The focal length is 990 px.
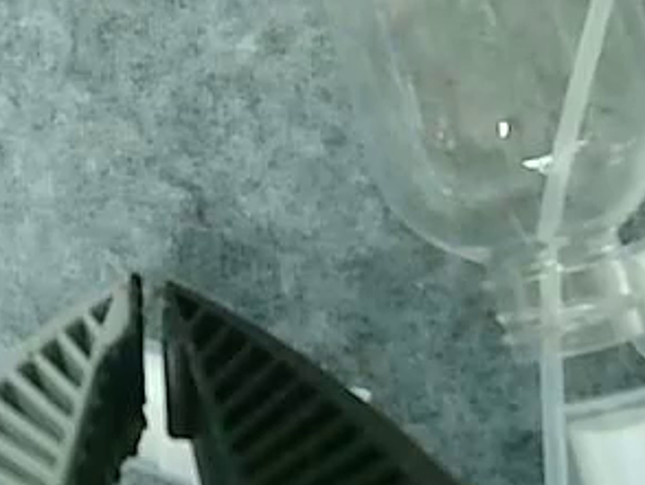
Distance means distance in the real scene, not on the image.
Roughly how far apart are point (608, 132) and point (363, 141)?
0.039 meters

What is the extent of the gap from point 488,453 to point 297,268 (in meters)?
0.039

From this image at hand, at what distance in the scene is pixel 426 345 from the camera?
0.154 m

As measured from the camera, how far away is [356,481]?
9.8cm

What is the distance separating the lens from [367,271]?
0.510 ft

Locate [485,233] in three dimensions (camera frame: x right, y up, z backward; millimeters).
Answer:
(22, 1, -138)

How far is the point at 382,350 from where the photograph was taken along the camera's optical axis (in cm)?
15.3

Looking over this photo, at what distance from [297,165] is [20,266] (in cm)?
4.7

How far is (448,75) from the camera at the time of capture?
137 millimetres

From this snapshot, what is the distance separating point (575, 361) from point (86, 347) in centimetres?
6.9

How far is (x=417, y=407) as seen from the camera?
0.499ft

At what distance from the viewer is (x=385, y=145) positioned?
0.149 metres

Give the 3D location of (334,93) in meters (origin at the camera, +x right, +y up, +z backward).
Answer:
(0.002, 0.024, -0.161)

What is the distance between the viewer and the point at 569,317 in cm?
13.9

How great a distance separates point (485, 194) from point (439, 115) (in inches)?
0.49

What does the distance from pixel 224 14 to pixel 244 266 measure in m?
0.043

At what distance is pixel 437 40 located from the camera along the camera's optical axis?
0.137 meters

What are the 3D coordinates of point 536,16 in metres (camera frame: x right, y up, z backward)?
(0.029, 0.031, -0.137)
